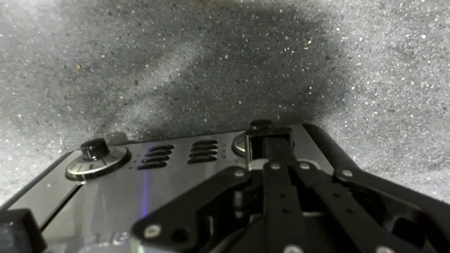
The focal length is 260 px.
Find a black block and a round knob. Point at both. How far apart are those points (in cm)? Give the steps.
Black block: at (19, 230), depth ≈ 11.6 cm
Round knob: at (94, 154), depth ≈ 20.5 cm
Gap across the image ≈ 2.7 cm
Depth gap = 20.5 - 11.6 = 8.9 cm
Total distance = √(gap across the image² + depth gap²) = √(2.7² + 8.9²) = 9.3 cm
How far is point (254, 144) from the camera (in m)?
0.173
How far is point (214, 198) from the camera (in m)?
0.102
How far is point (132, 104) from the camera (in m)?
0.243
